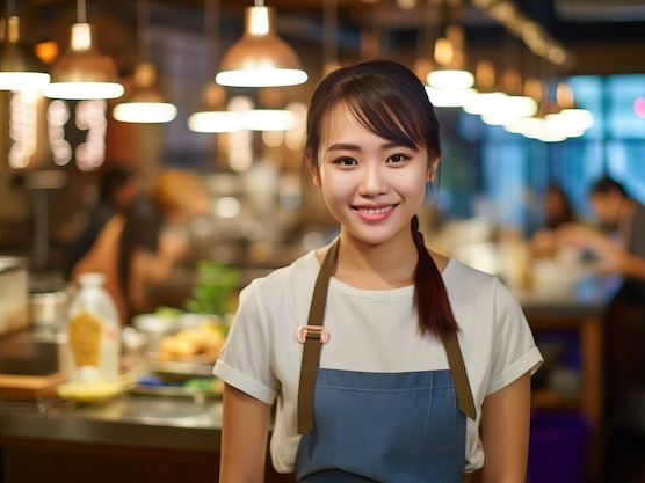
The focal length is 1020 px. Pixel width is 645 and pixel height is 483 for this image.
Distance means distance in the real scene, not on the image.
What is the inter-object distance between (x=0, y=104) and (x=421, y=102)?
5001 mm

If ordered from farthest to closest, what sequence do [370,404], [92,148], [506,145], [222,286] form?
[506,145] > [92,148] > [222,286] > [370,404]

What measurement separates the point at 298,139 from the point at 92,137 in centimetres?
430

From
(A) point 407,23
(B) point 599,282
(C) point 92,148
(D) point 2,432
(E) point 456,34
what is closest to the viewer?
(D) point 2,432

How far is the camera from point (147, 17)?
10.3 m

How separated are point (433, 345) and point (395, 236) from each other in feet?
0.86

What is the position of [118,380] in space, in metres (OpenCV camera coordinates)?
(-0.75, 0.52, 3.78)

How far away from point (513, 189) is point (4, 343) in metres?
13.0

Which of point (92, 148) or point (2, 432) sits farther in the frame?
point (92, 148)

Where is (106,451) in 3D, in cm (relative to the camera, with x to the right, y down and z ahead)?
(-73, 71, 346)

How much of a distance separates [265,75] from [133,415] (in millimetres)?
1220

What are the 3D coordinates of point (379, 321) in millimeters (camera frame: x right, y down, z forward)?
(127, 177, 2252)

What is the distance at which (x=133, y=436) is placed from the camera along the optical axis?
3343 millimetres

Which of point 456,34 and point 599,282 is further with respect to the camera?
point 599,282

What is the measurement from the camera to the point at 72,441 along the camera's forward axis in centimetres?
341

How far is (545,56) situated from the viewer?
10.3 metres

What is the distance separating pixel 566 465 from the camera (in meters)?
5.81

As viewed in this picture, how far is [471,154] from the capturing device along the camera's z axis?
54.8 feet

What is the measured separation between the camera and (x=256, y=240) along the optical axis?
10.6m

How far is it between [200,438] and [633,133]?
12.5 metres

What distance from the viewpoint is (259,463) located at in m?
2.33

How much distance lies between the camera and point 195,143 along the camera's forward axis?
12280 millimetres

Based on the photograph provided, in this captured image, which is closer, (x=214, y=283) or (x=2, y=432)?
(x=2, y=432)
